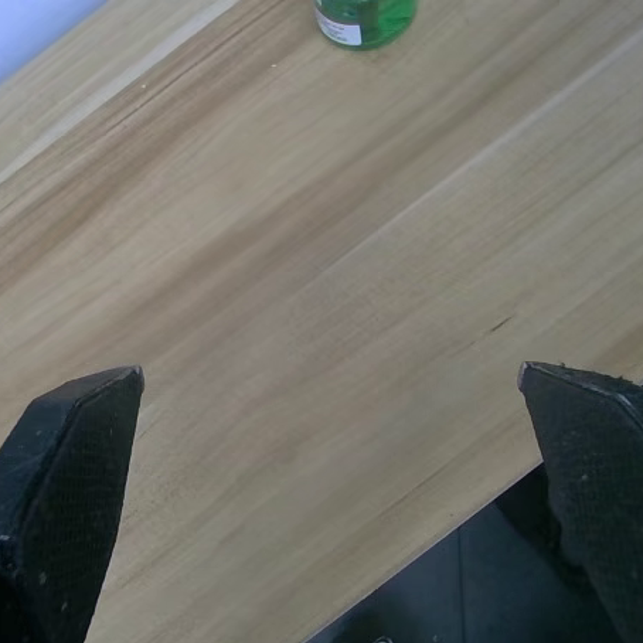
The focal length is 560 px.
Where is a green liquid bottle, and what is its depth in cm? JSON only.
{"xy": [359, 24], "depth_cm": 23.0}
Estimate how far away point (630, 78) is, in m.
0.231
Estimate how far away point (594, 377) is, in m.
0.088
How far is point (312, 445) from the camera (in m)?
0.225
